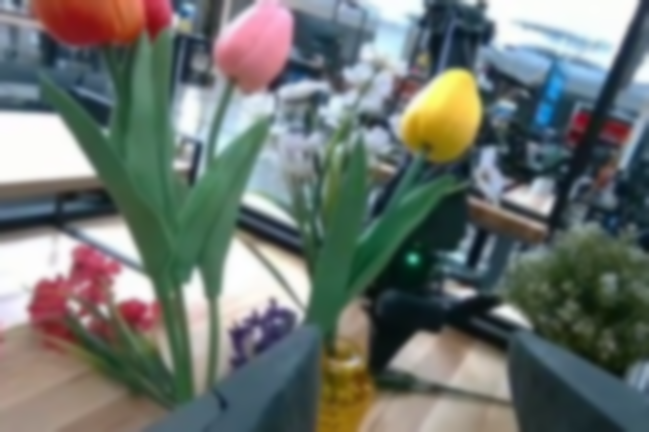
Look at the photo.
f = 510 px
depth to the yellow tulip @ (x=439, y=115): 21 centimetres
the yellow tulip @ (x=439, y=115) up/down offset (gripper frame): up by 4 centimetres
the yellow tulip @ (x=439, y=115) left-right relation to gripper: right
